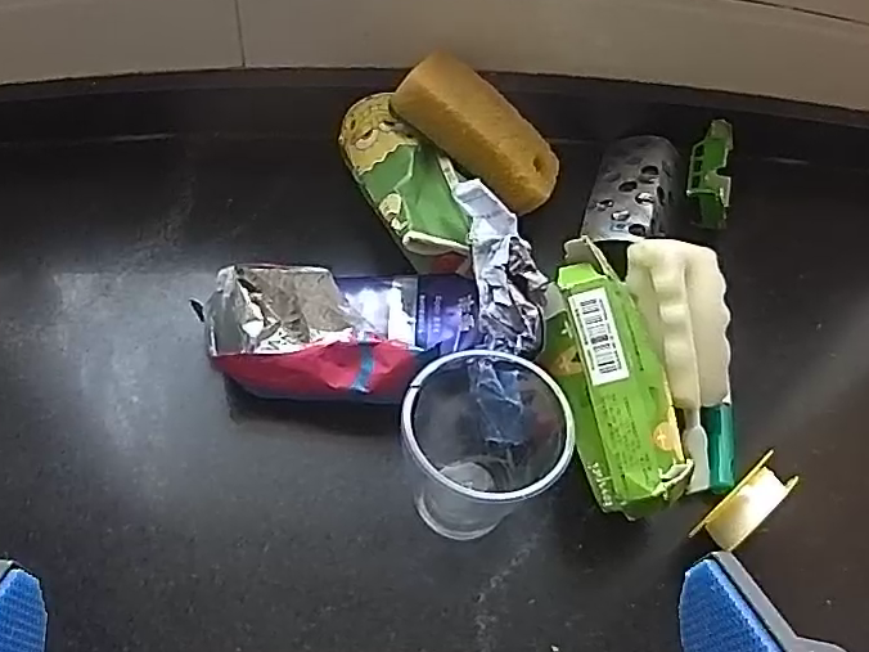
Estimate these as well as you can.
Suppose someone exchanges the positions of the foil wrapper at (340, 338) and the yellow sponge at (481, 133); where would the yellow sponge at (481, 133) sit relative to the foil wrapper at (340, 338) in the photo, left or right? left
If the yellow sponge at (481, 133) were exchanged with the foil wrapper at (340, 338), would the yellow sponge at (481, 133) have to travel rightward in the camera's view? no
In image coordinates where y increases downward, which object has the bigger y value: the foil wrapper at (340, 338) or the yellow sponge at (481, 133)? the foil wrapper
